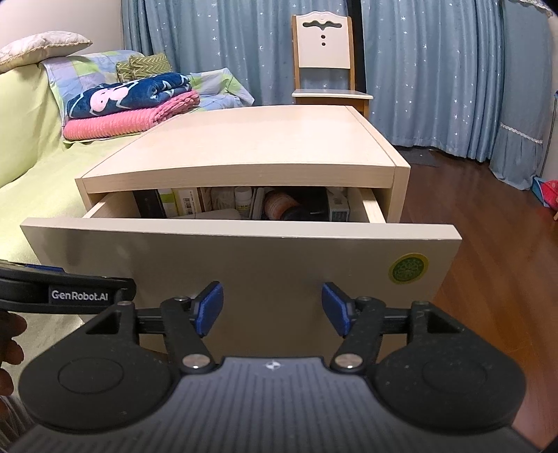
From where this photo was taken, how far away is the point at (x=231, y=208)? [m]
0.34

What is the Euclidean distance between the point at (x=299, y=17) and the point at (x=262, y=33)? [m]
0.25

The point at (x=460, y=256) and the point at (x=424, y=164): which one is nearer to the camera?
point at (x=460, y=256)

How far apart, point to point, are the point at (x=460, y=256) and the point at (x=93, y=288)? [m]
0.99

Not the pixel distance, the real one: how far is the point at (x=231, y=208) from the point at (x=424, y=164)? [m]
1.52

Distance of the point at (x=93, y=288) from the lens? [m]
0.12

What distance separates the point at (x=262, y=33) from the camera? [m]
1.31

